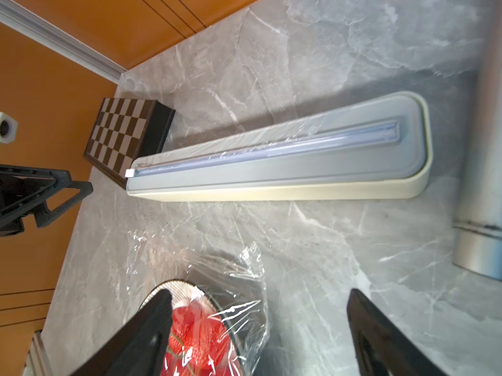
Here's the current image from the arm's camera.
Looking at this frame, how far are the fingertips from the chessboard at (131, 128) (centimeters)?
43.9 centimeters.
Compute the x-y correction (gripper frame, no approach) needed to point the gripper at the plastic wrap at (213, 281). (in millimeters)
Left 56 millimeters; down 138 millimeters.
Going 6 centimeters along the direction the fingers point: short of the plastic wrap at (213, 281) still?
Yes.
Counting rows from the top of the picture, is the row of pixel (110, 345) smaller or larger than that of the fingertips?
Larger.
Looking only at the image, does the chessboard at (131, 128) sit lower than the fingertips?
No.
